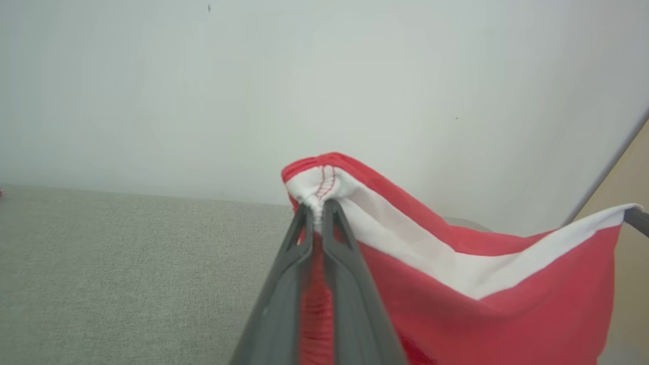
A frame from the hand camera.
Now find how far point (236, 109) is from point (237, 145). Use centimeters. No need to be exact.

7 centimeters.

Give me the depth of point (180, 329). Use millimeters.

191 millimeters.

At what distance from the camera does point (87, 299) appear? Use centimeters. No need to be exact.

19 centimeters.

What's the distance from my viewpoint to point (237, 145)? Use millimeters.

511 millimeters.

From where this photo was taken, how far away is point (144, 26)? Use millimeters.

390 millimeters.

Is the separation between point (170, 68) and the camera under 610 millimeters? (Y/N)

Y.

